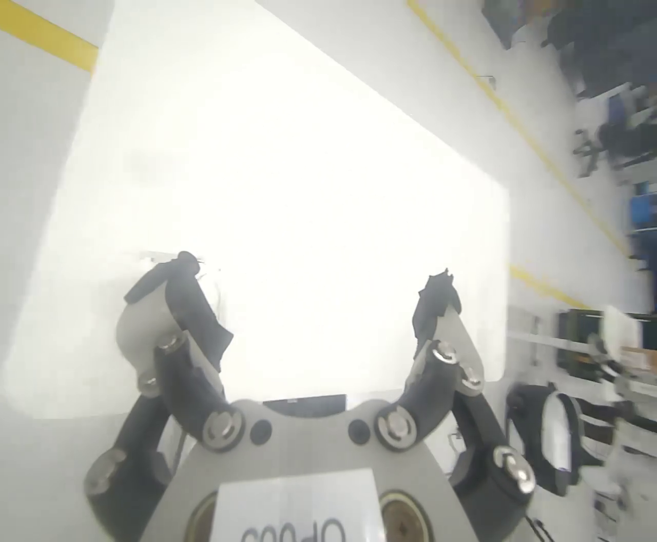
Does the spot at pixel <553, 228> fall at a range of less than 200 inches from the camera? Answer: yep
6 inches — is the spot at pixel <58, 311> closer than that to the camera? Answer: nope
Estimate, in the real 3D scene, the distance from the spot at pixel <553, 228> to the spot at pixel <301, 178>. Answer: 144.2 inches
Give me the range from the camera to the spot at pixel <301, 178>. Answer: 15.1 inches
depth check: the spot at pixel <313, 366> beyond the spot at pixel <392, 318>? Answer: nope
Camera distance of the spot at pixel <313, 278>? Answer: 15.2 inches
